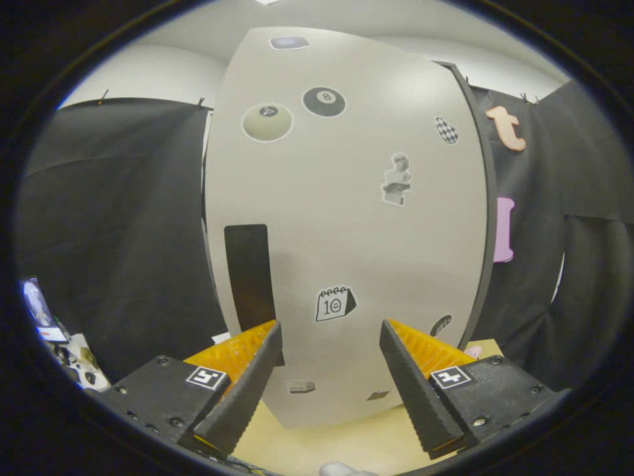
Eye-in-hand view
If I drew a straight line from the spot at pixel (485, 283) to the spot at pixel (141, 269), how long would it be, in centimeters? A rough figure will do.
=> Best guess: 120 centimeters.
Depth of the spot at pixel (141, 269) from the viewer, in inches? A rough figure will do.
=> About 30 inches.
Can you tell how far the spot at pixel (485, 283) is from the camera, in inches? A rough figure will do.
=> The depth is 10 inches.
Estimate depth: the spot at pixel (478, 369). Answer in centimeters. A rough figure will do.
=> I'd say 6 centimeters.
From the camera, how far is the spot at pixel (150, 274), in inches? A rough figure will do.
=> Roughly 31 inches.
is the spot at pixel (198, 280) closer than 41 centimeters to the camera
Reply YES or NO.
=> NO
